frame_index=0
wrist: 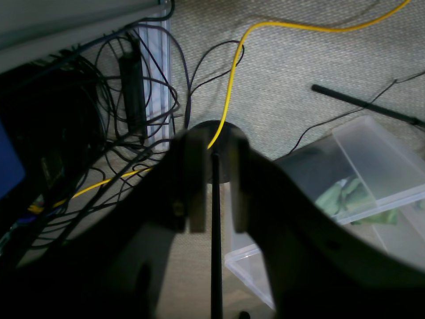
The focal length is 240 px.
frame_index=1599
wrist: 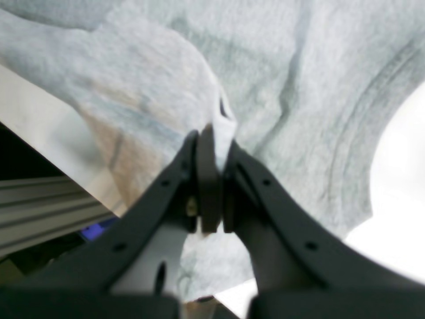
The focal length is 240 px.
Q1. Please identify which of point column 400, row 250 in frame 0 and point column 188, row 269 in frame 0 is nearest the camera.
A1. Point column 400, row 250 in frame 0.

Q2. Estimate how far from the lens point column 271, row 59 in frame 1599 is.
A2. Roughly 0.184 metres from the viewpoint.

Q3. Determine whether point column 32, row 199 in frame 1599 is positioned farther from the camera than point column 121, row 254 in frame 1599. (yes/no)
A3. yes

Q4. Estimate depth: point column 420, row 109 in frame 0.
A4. The camera is 0.627 metres from point column 420, row 109 in frame 0.

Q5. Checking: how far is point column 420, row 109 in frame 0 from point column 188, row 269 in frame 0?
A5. About 1.009 metres apart.

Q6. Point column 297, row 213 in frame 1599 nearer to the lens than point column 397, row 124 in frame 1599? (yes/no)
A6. yes

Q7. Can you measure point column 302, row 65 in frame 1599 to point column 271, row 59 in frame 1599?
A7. Around 0.023 metres.

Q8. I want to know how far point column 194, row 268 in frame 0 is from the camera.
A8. It's about 1.071 metres away.

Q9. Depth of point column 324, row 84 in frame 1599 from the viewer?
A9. 0.177 metres.

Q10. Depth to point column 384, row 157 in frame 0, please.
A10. Roughly 0.531 metres.

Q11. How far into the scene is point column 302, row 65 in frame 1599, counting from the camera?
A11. The depth is 0.178 metres.

